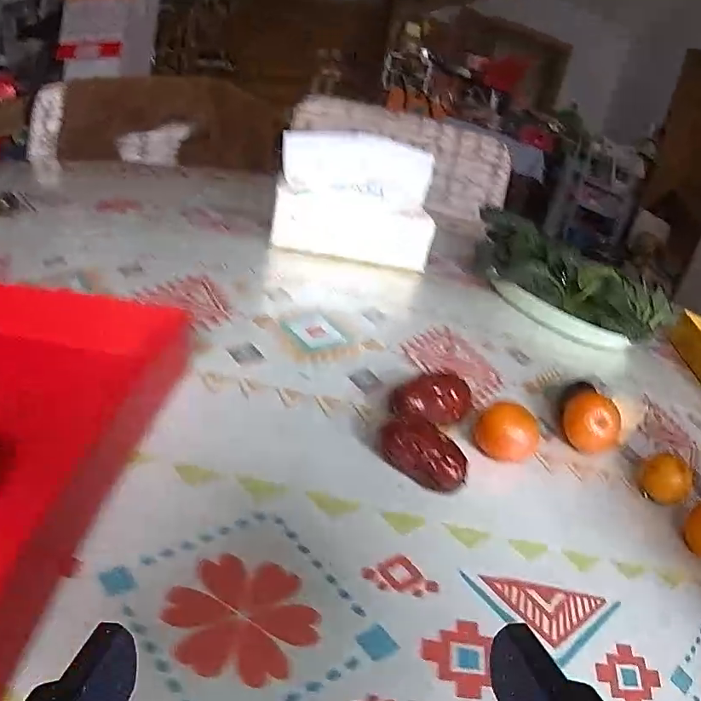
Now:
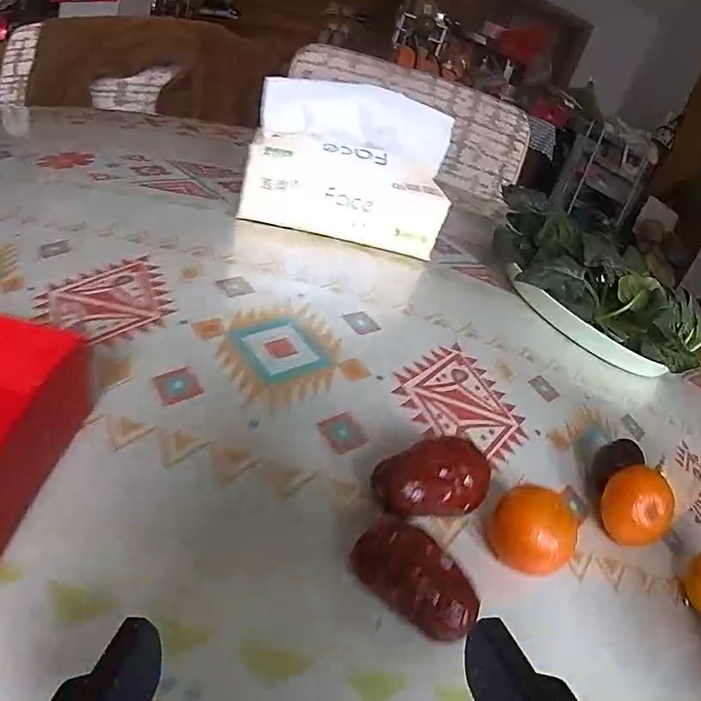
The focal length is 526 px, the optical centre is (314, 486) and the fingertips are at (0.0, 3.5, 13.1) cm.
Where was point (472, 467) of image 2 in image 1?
[458, 390]
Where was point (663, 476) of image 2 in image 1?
[612, 401]
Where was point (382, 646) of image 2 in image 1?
[405, 498]
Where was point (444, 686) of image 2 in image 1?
[451, 524]
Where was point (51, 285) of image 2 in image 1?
[137, 293]
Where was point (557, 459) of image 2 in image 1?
[529, 399]
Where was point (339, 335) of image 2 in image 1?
[358, 324]
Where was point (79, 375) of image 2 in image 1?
[181, 345]
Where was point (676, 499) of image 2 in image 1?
[623, 417]
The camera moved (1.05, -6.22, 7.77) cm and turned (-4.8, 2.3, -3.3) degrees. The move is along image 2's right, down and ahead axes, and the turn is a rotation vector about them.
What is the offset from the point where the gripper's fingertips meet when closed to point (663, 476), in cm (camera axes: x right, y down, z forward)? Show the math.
Match in image 1: (612, 401)
Lens distortion: too large to triangulate
Depth by eye: about 20.2 cm
Right of the camera: about 16.0 cm
Down from the camera: about -0.5 cm
From the fingertips = (right, down, depth) - fingertips = (16.0, -0.5, 20.2) - (0.0, 3.5, 13.1) = (16.0, -4.0, 7.1) cm
Between the fingers? no
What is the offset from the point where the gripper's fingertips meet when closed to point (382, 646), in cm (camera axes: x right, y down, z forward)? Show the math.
Match in image 1: (405, 498)
Lens distortion: small
Without the rotation = (405, 498) rotated by (4.8, -2.3, 3.3) degrees = (384, 459)
Shift in y = 459 - 646 = -187 px
Pixels from centre = 459 - 486 = -27 px
Depth = (focal length * move down - pixels from centre * move ahead) / shift = (526 * (-6.22) - (-27) * 7.77) / (-187) = (-3271.72 - (-209.79)) / (-187) = -3061.93 / (-187) = 16.4 cm
Right of the camera: about 2.2 cm
Down from the camera: about 5.2 cm
From the fingertips = (right, down, depth) - fingertips = (2.2, 5.2, 16.4) - (0.0, 3.5, 13.1) = (2.2, 1.7, 3.3) cm
Between the fingers? no
